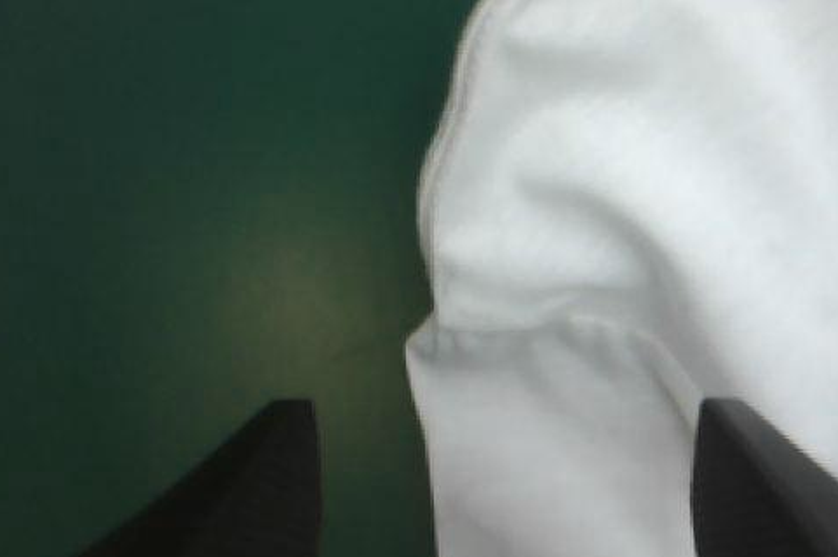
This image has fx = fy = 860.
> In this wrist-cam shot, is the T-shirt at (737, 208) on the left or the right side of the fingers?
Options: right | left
right
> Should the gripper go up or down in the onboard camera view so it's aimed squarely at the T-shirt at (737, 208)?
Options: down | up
up
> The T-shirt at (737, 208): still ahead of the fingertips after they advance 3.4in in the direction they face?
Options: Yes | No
No
